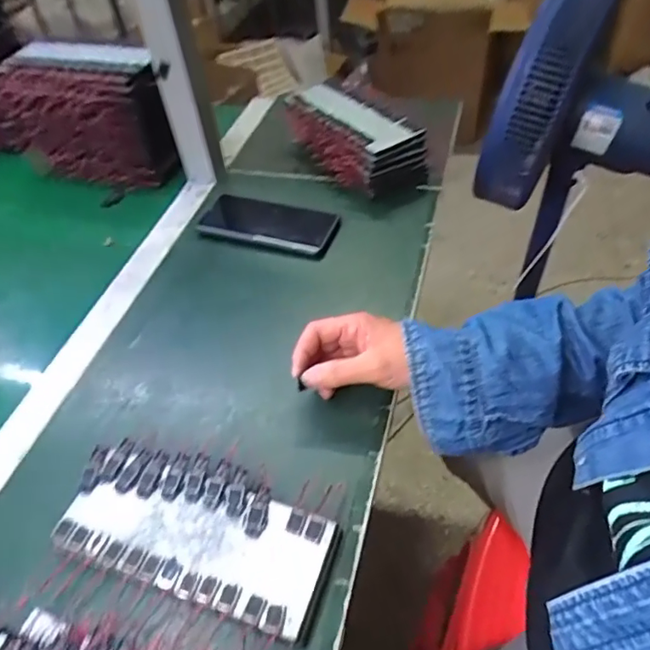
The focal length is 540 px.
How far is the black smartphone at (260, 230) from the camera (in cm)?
65.8
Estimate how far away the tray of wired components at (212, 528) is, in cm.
40.4
